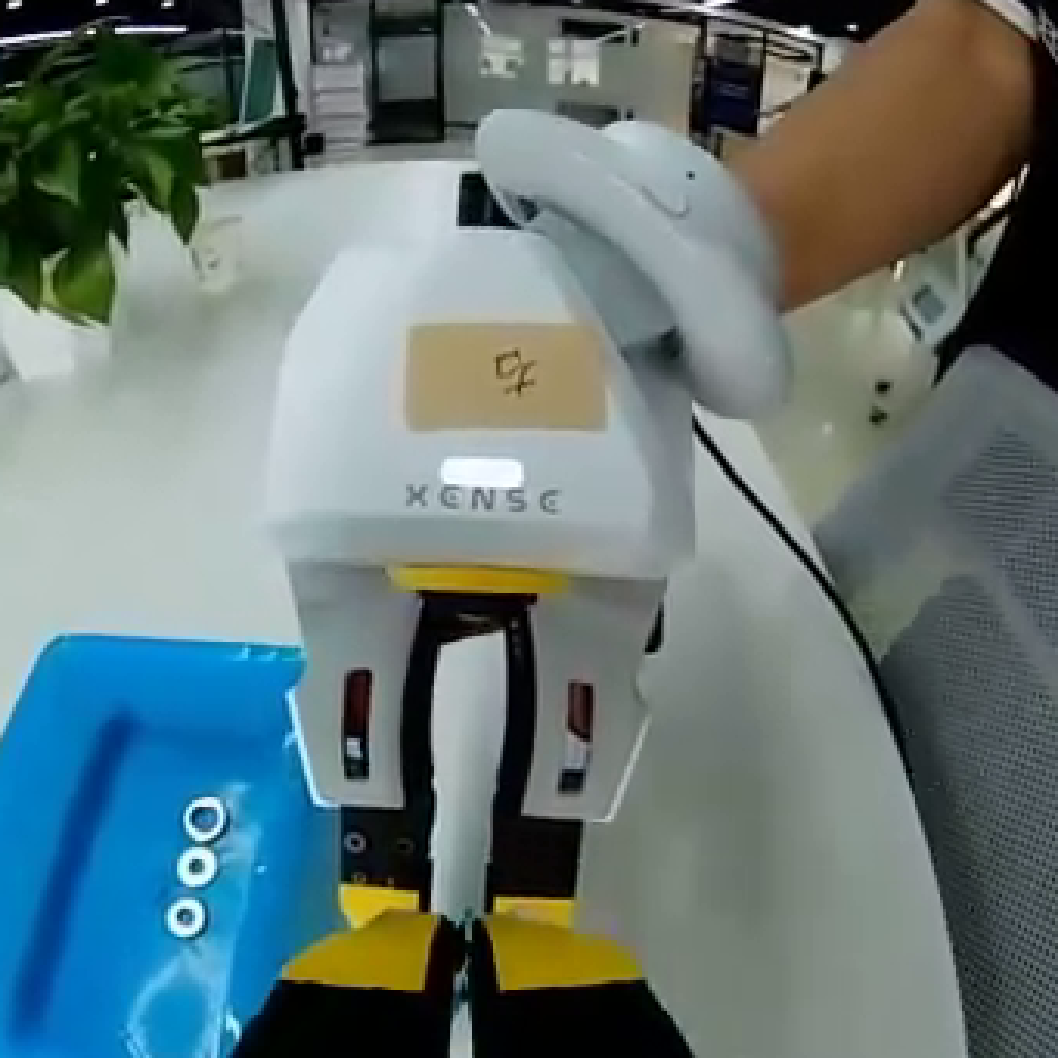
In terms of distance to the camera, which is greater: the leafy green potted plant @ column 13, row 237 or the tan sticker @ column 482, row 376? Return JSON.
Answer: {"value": "leafy green potted plant"}
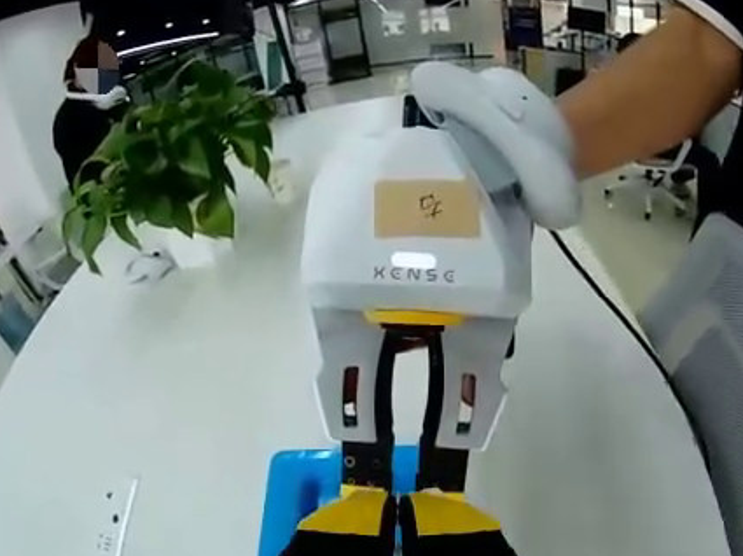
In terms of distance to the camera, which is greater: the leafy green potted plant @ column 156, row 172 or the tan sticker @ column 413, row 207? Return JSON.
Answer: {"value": "leafy green potted plant"}
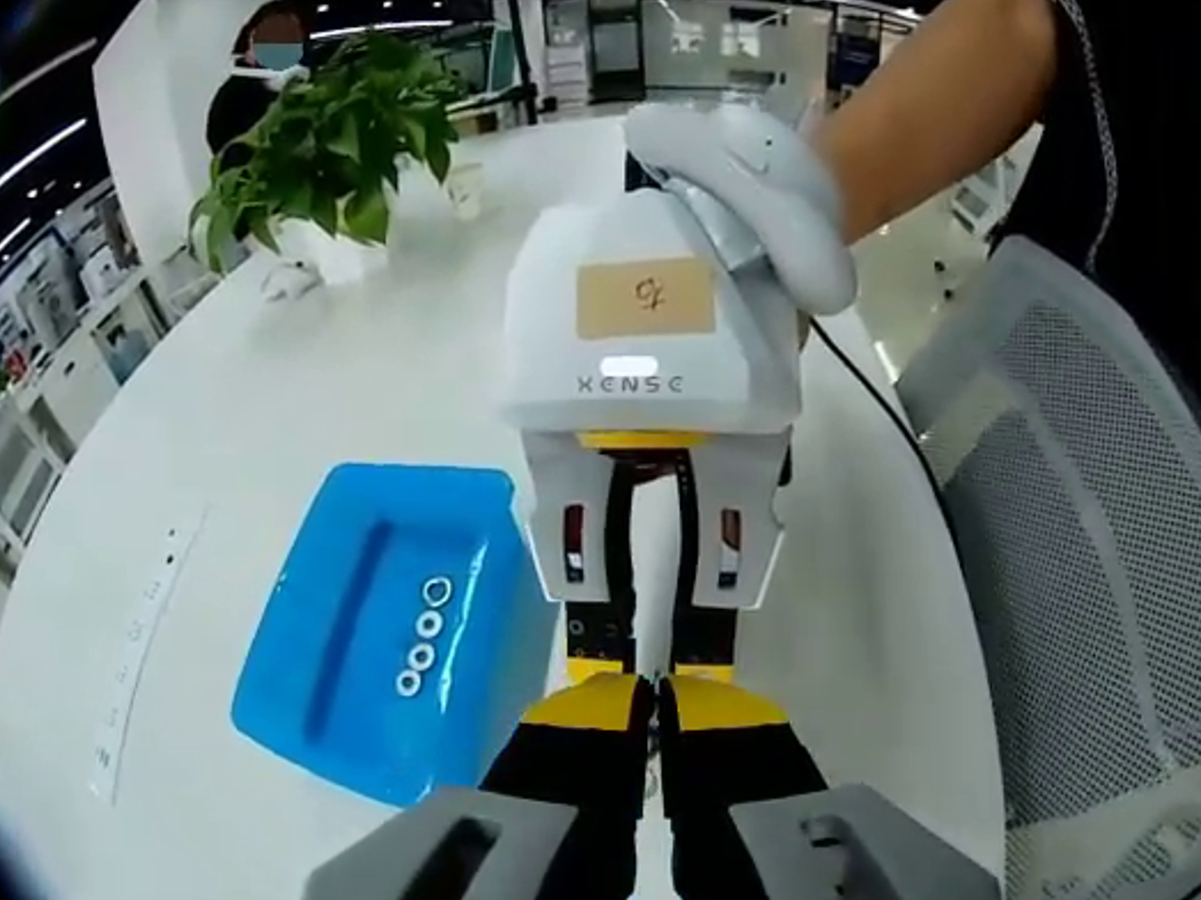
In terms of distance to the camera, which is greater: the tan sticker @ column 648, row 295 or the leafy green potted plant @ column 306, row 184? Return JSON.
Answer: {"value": "leafy green potted plant"}
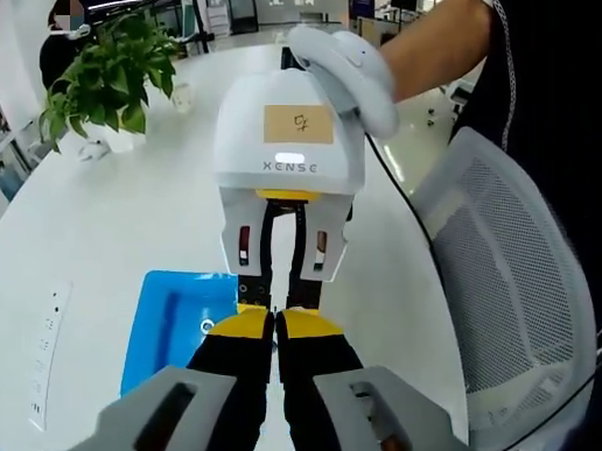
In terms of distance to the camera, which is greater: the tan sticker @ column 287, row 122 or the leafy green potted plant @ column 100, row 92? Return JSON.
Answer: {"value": "leafy green potted plant"}
